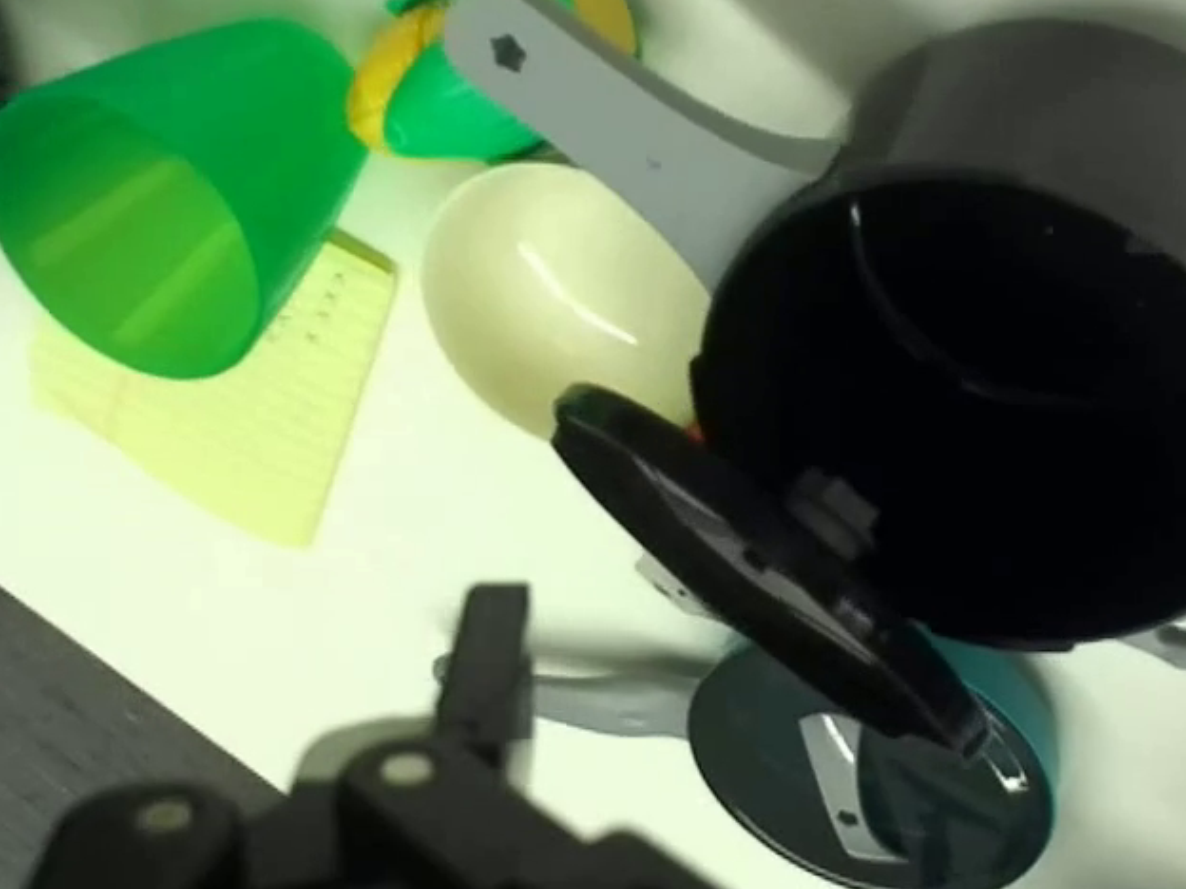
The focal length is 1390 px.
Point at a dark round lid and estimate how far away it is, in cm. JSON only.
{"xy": [901, 817], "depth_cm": 42.7}
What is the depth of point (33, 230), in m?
0.358
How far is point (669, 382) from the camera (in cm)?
38.9
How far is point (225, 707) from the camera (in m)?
0.595
